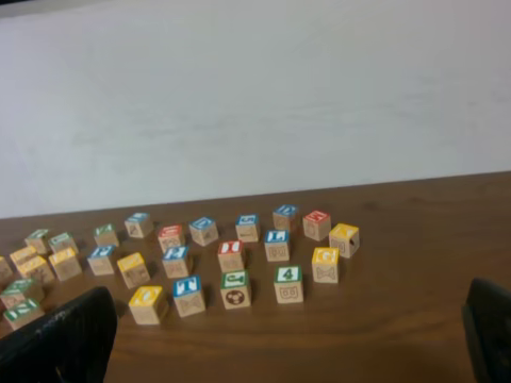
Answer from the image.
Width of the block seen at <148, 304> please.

Best guess: 4.1cm.

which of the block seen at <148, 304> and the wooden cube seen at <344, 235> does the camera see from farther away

It's the wooden cube.

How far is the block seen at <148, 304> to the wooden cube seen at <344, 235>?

roughly 24.6cm

